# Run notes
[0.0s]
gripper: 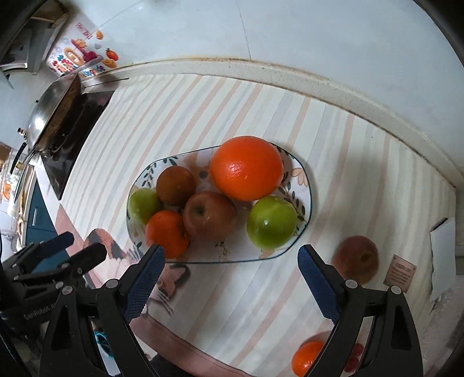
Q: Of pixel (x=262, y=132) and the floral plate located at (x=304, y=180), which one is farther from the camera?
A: pixel (x=262, y=132)
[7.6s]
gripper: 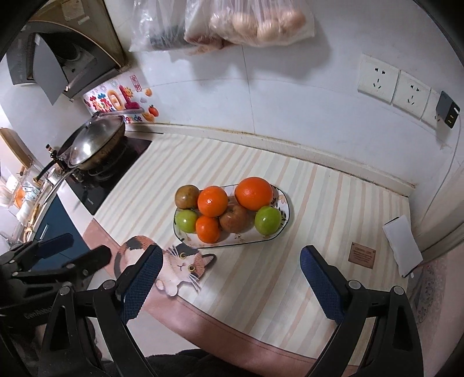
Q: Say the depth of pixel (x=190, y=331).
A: about 0.294 m
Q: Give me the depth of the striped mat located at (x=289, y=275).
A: about 0.334 m
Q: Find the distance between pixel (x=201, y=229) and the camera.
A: about 0.364 m
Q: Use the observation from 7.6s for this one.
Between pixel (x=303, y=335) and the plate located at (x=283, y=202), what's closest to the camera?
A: pixel (x=303, y=335)
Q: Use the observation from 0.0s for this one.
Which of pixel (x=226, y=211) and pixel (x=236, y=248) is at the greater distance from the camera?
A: pixel (x=236, y=248)
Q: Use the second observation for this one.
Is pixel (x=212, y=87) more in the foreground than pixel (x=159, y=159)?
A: yes
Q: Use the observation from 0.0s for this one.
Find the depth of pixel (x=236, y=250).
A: about 0.223 m
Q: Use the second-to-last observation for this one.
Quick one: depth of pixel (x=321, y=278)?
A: about 0.080 m
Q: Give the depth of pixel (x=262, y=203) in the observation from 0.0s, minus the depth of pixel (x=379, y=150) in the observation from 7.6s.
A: -0.149 m
